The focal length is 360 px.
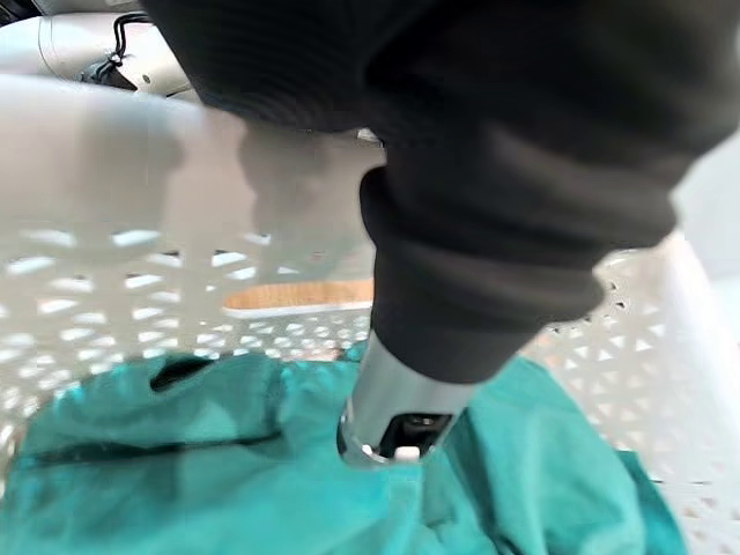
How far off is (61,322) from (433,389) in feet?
0.328

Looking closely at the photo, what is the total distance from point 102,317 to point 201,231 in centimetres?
4.5

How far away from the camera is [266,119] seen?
7.5 centimetres

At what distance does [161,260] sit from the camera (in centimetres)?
8.8

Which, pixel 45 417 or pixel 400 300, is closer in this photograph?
pixel 400 300

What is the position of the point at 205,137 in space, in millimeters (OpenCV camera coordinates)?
(-34, -32, 71)

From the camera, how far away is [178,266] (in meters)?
0.092

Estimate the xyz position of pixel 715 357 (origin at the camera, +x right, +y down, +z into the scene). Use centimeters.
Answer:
(8.9, 1.5, 9.4)

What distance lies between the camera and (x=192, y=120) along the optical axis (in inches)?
2.69

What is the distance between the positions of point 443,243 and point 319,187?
4.0 centimetres

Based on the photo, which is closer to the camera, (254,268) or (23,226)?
(23,226)

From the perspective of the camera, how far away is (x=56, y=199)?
67mm

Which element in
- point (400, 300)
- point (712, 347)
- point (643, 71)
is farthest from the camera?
point (712, 347)

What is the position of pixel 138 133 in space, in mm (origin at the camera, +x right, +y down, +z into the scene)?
(-42, -29, 64)

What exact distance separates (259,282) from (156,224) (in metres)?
0.033

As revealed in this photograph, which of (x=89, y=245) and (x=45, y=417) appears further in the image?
(x=45, y=417)

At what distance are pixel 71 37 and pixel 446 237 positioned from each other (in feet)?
1.703

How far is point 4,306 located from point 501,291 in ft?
0.367

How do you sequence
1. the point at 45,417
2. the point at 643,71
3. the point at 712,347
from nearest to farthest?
1. the point at 643,71
2. the point at 712,347
3. the point at 45,417

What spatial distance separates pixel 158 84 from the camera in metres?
0.372

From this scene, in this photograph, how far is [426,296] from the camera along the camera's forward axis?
0.197 ft

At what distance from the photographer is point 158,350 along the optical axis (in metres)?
0.145

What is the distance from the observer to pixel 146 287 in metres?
0.096
